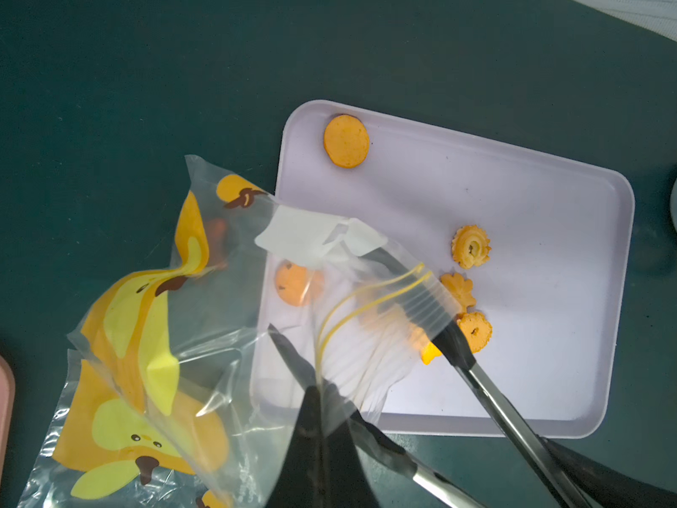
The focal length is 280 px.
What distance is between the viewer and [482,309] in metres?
0.30

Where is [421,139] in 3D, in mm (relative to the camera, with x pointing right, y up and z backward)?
(77, 102, -273)

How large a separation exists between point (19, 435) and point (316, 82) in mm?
361

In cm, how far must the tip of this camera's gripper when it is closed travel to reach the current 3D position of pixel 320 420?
1.9

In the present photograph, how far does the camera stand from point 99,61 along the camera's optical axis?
207 mm

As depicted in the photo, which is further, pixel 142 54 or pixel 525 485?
pixel 525 485

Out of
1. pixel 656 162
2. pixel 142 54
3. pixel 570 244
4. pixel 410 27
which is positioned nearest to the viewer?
pixel 142 54

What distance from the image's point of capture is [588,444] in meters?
0.34

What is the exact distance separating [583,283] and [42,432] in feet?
1.70

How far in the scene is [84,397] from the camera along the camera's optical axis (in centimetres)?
21.6

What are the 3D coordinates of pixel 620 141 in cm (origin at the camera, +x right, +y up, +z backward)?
(30.8, 11.6, -33.1)

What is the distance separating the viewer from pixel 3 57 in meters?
0.19

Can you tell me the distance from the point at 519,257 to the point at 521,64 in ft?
0.60

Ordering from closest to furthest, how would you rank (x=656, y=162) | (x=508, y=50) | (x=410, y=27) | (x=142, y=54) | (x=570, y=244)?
(x=142, y=54) → (x=410, y=27) → (x=508, y=50) → (x=570, y=244) → (x=656, y=162)

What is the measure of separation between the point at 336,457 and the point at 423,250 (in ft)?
0.76

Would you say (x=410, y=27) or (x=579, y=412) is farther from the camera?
(x=579, y=412)

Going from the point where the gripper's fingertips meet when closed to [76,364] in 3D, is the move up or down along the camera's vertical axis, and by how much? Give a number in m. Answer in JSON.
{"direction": "down", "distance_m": 0.034}

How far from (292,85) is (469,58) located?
17.7 cm

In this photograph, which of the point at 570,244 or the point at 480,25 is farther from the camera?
the point at 570,244

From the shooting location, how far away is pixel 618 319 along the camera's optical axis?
337 mm

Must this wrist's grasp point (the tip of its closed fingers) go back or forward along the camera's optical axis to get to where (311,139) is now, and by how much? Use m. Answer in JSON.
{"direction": "forward", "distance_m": 0.152}

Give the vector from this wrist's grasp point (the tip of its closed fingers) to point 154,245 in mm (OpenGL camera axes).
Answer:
(-146, 54, -128)

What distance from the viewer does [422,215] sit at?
0.28m

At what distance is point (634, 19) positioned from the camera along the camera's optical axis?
1.078 ft

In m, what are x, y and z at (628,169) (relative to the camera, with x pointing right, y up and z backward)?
(0.321, 0.088, -0.336)

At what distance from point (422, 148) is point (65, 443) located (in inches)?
15.07

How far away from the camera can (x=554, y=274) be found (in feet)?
1.04
